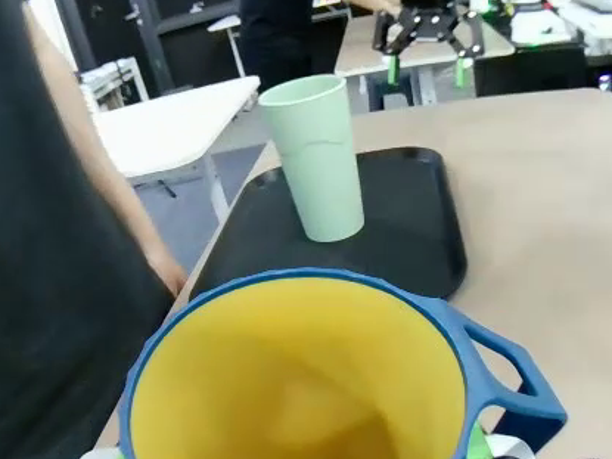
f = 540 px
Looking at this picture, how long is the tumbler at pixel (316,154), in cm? Approximately 17.6 centimeters
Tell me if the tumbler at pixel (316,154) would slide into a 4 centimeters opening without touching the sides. No
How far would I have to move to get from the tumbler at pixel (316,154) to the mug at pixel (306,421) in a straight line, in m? Approximately 0.380 meters
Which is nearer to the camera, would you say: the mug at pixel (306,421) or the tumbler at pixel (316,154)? The mug
